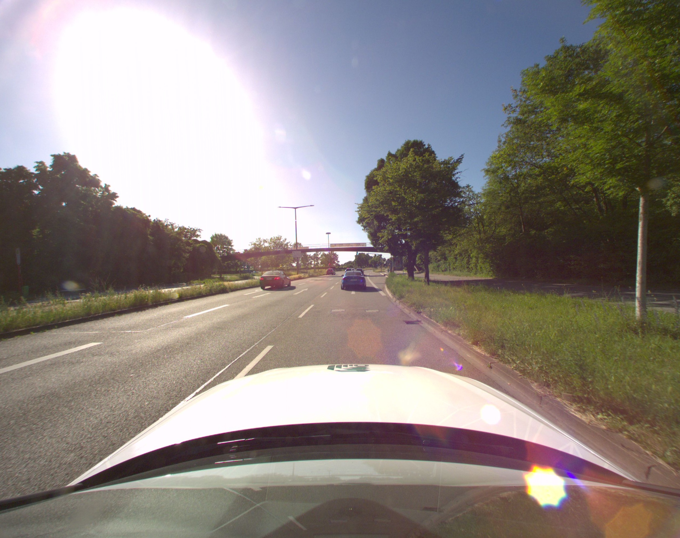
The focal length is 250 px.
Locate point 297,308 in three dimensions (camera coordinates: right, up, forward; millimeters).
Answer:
(-1967, -1642, 10478)

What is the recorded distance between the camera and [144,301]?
35.1 ft

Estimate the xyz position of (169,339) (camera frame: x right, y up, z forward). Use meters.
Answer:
(-4.10, -1.65, 5.97)

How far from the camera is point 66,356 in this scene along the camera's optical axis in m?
4.84

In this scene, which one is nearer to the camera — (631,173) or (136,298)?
(631,173)

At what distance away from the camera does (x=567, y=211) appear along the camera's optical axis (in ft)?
70.7

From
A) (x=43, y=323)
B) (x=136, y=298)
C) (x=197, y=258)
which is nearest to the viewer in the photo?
(x=43, y=323)

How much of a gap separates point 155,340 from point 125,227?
33.1 m

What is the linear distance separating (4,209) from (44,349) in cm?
2977

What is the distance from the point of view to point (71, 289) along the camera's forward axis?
25.8m

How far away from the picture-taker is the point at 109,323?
7.85 m

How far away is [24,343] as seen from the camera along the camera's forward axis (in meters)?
5.77

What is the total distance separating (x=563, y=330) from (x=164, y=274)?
45.5 metres

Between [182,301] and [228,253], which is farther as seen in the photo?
[228,253]

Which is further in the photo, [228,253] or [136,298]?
[228,253]

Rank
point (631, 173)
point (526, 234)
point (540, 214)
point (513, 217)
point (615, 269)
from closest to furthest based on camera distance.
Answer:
point (631, 173) < point (615, 269) < point (526, 234) < point (540, 214) < point (513, 217)

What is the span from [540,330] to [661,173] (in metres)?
3.15

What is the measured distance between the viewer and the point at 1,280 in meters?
20.5

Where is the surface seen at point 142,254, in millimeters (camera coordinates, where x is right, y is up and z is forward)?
(-25432, 1639, 31966)

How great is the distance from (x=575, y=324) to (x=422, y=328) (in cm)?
307

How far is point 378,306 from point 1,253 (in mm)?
29890

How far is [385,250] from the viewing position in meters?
23.7

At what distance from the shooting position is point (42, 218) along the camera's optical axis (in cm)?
2423
